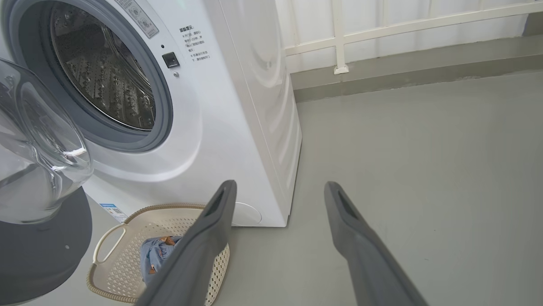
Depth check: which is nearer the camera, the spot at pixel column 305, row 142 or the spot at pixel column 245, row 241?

The spot at pixel column 245, row 241

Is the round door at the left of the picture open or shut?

Open

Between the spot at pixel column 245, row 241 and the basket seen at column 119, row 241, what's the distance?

0.309 meters

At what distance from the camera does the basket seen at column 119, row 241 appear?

0.548 meters

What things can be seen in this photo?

A white washing machine, a beige basket with some blue cloth in it, a white railing, a grey floor and two dark gripper fingers.

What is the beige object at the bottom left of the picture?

It is a laundry basket with small holes in its sides.

